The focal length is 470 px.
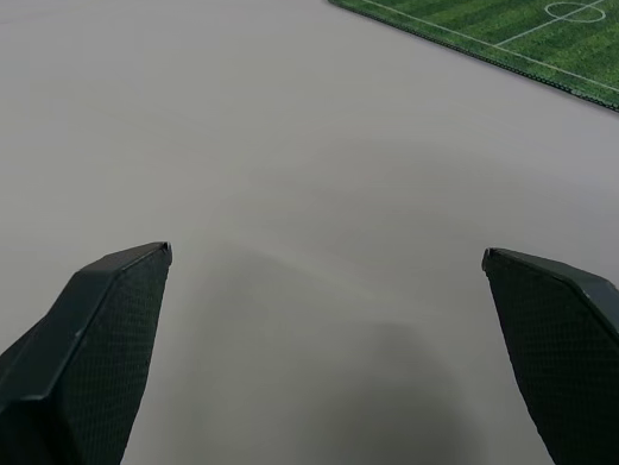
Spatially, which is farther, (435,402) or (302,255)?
(302,255)

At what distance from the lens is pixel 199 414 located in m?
0.096

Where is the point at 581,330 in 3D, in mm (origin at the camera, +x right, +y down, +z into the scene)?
(40, 14, 70)

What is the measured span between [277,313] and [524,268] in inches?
2.27

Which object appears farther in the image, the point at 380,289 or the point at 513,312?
the point at 380,289

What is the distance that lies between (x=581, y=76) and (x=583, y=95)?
19 millimetres

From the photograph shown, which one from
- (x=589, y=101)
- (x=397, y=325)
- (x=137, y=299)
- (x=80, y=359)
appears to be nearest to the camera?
(x=80, y=359)

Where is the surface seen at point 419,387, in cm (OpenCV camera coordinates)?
(2.4, 3.4, 10.3)

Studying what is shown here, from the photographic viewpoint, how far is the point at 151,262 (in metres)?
0.088

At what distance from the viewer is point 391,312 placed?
11.7cm

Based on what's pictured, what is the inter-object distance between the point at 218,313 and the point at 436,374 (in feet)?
0.175

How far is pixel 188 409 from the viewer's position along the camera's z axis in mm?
96

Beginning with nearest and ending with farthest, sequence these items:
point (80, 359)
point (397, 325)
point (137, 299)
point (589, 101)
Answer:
point (80, 359)
point (137, 299)
point (397, 325)
point (589, 101)

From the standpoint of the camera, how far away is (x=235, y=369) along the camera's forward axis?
0.343 feet

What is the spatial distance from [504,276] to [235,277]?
0.066 metres

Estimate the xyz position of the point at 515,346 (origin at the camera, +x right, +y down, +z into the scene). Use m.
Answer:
(0.039, 0.022, 0.089)

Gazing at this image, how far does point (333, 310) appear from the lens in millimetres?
117

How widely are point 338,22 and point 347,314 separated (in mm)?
215

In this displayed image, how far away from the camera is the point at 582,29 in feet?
0.877

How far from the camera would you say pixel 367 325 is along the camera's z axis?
11.5 cm

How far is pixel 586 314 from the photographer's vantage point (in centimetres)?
6.9

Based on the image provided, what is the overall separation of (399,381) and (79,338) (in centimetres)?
6.9

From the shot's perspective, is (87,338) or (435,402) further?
(435,402)
